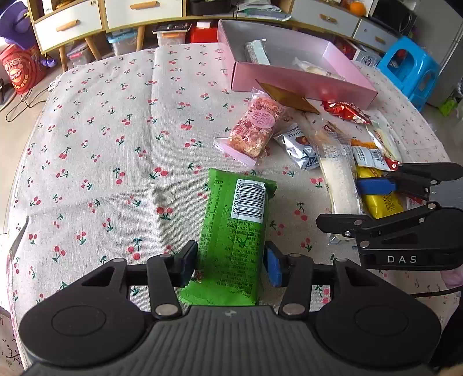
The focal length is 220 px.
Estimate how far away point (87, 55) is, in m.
0.772
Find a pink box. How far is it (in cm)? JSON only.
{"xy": [285, 44], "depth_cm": 36.0}
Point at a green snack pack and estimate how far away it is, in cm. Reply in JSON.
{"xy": [229, 261], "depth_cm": 12.4}
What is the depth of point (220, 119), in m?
0.236
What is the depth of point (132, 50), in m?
0.857
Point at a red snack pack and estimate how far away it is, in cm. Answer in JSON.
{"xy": [347, 111], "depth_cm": 25.4}
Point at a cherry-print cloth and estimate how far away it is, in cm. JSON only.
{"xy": [126, 130], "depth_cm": 21.6}
